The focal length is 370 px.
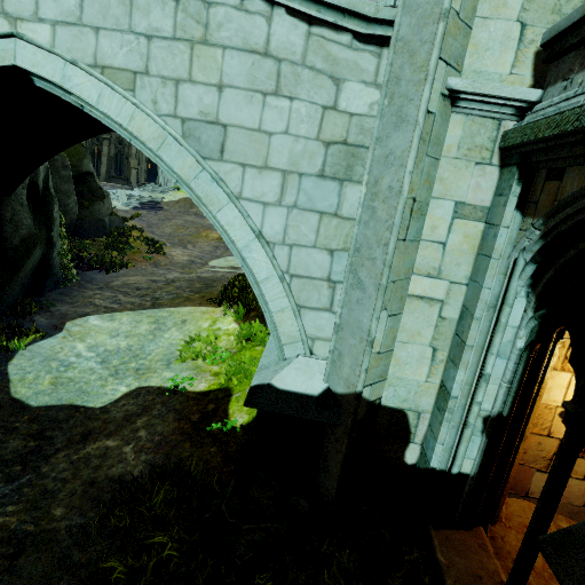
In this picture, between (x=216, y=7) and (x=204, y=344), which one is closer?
(x=216, y=7)

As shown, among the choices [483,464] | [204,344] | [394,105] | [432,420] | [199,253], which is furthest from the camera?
[199,253]

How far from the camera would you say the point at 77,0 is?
4189 mm

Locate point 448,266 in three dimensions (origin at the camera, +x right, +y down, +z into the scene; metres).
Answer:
(1.86, -0.33, 4.38)

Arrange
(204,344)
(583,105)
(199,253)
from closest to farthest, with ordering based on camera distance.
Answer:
(583,105) → (204,344) → (199,253)

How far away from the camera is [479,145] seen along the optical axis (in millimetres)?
3998

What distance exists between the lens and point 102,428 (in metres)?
6.33

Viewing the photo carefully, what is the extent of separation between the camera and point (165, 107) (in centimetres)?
442

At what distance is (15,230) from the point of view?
8711 millimetres

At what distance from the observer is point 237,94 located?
4312 mm

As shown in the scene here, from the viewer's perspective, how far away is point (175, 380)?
7.51m

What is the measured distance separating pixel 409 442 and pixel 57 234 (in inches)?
448

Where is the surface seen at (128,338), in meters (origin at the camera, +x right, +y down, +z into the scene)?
(-4.15, 1.13, 9.33)

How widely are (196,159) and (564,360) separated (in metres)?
5.19

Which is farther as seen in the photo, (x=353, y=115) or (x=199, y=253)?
(x=199, y=253)

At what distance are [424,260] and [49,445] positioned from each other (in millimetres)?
6359

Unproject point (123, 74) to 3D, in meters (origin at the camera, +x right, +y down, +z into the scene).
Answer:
(-2.07, -2.67, 4.36)

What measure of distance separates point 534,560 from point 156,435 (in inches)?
206

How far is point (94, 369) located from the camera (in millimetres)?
7940

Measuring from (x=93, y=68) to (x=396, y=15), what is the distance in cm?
359

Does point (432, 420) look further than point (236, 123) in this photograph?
Yes

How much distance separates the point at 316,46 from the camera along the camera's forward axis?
4104 millimetres

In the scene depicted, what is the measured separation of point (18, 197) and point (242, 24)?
778cm
